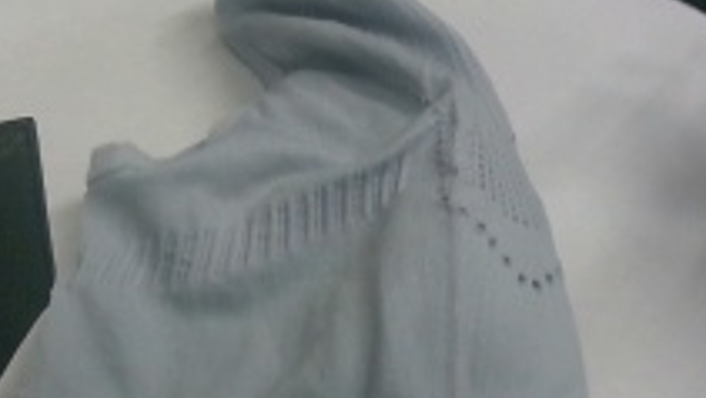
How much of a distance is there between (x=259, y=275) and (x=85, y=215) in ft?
0.206

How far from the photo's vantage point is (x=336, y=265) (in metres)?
0.225

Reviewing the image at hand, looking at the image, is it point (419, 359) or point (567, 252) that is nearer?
point (419, 359)

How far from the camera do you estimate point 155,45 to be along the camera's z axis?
347 mm

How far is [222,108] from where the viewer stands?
1.076 feet

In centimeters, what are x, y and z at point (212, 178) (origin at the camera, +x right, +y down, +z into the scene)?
(-4.6, -0.7, 23.6)

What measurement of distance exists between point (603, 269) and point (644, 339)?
0.109 feet

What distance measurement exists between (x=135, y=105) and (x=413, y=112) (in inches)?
5.40

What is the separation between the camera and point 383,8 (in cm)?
27.8

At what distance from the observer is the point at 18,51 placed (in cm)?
32.5

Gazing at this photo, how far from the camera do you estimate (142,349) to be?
23.2 cm

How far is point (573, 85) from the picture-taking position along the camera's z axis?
397 millimetres

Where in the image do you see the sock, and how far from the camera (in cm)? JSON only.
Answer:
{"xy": [332, 275], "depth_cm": 22.5}

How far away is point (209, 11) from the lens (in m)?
0.373

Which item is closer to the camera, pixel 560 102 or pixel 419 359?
pixel 419 359

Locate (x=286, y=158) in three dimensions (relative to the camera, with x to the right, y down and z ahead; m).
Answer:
(-0.022, -0.014, 0.242)

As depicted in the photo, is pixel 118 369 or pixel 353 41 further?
pixel 353 41

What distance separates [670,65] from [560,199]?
0.155 metres
